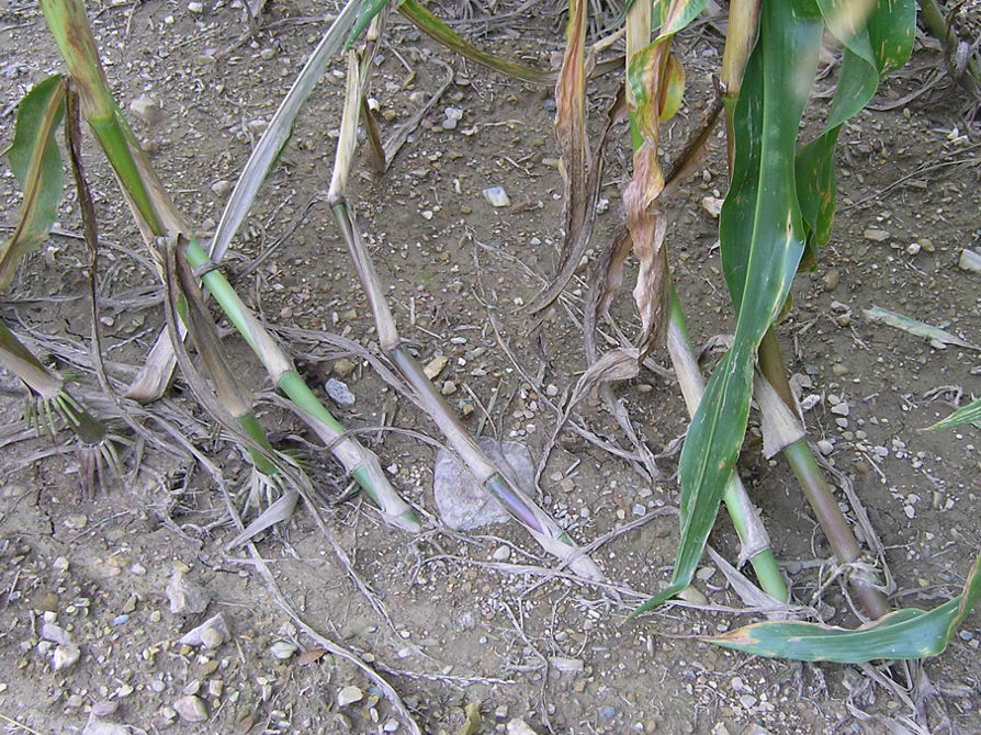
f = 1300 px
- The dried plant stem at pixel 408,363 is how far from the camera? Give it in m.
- 1.229 m
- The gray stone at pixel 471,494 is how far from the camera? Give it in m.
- 1.222 m
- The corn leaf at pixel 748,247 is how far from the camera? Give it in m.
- 1.033 m
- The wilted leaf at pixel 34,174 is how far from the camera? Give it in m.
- 1.126 m
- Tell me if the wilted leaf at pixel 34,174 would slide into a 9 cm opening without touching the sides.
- Yes
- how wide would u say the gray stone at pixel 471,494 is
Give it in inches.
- 3.5 in
